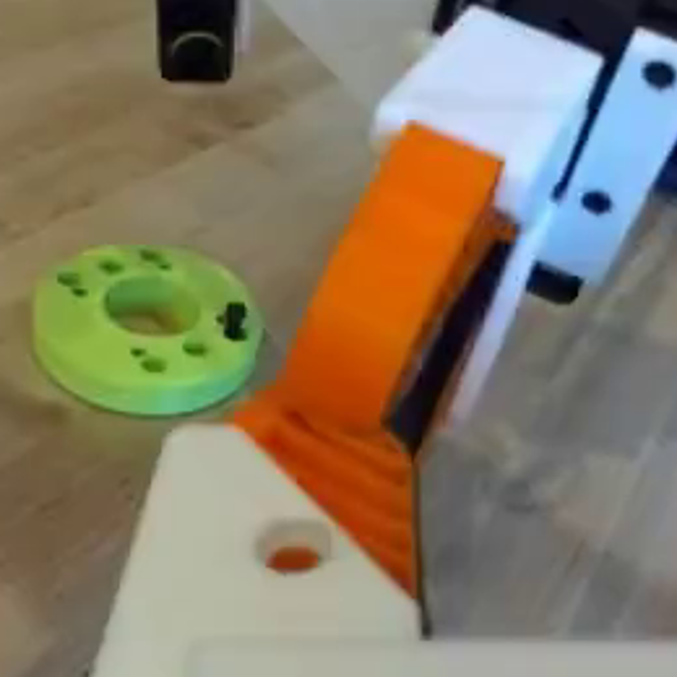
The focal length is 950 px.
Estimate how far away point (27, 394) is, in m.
0.356
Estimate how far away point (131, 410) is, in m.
0.361
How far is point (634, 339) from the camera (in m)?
0.500
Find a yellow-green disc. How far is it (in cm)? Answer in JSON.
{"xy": [147, 313], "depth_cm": 40.5}
